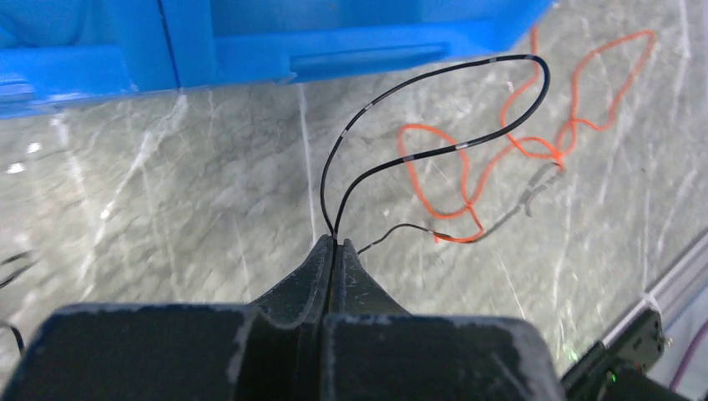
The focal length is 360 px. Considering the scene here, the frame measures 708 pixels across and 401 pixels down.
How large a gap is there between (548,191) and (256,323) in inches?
12.07

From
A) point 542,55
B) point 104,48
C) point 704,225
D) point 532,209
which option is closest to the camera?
point 104,48

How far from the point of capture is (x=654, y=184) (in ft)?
1.184

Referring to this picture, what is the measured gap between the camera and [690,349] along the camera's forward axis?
458 mm

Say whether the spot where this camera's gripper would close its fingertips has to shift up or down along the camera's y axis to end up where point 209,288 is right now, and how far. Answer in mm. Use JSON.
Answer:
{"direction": "down", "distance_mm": 28}

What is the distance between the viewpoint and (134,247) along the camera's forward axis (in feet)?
0.560

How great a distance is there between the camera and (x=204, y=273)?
0.612 ft

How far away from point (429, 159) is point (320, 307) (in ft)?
0.568

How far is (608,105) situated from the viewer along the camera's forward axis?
12.07 inches

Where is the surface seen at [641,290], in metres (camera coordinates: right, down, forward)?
(0.312, 0.095, 0.385)

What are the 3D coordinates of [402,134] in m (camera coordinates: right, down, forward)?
(0.030, -0.042, 0.223)

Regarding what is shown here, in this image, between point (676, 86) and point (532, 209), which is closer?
point (532, 209)

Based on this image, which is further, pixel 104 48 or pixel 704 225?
pixel 704 225

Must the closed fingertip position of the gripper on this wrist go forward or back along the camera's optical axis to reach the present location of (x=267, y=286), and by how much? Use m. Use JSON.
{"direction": "forward", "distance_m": 0.053}

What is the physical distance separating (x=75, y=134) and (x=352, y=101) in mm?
133

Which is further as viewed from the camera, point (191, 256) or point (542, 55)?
point (542, 55)

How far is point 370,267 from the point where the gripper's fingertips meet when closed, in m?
0.086

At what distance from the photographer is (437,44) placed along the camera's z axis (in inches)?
6.24

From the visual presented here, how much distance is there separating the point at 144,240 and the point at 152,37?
0.354 ft

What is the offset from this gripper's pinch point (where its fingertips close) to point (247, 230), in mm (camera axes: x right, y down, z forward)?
(-50, -3, 43)

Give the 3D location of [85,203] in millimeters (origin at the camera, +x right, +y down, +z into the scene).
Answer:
(-119, 0, 159)

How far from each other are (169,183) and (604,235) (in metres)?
0.366

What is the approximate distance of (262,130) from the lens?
18.7 cm

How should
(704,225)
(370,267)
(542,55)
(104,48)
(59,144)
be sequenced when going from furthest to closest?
(704,225) > (542,55) > (370,267) > (59,144) > (104,48)

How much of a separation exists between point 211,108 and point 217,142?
0.017m

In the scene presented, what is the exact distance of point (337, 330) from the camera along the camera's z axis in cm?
3.3

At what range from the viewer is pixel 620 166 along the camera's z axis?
0.330 m
